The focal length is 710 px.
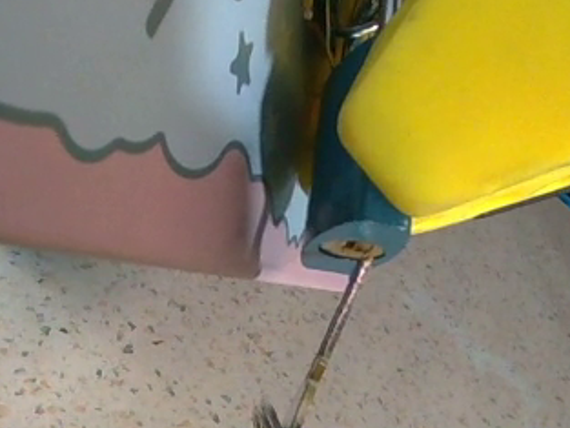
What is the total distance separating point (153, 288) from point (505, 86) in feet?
0.620

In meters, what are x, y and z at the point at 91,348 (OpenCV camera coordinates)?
(-0.058, 0.041, 0.212)

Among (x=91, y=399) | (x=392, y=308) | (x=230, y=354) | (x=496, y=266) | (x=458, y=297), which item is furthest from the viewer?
(x=496, y=266)

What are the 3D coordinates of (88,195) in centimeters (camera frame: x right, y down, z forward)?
(-1.6, -0.1, 5.7)

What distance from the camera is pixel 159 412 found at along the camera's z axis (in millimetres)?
210

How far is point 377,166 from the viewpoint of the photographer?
0.259ft

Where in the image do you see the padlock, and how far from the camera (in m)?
[346,243], 0.088 m

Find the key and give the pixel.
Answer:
[323, 356]

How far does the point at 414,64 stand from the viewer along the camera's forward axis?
0.251ft

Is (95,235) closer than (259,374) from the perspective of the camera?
Yes

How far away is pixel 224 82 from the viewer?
0.080 m

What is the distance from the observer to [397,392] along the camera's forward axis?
0.288m

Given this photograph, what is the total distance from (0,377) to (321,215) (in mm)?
135

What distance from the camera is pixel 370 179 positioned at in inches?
3.25

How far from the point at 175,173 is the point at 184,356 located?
171 mm

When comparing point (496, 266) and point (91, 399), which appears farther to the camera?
point (496, 266)

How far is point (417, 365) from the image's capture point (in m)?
0.310

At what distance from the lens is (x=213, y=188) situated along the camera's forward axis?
8.0cm

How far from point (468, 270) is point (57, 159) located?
1.243 feet
